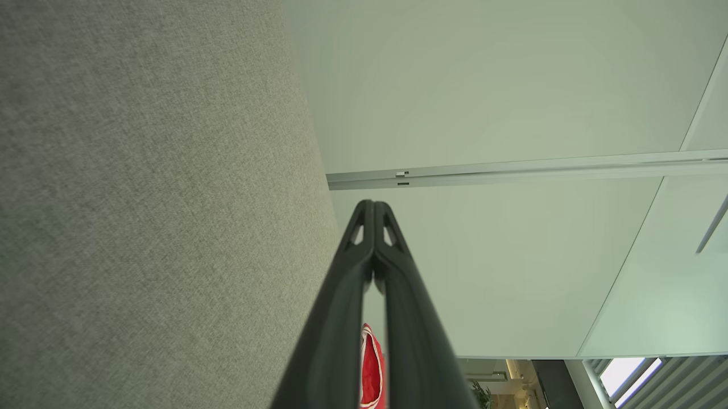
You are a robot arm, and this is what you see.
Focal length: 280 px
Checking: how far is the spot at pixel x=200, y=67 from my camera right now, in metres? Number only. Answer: 0.170
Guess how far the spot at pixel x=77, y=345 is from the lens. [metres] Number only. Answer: 0.103
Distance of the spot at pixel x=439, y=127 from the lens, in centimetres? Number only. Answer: 69.0
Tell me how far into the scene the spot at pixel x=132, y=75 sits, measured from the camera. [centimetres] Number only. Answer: 12.6
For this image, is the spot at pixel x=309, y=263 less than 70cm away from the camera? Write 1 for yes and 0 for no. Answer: 1
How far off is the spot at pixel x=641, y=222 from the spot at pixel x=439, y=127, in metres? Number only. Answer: 0.669
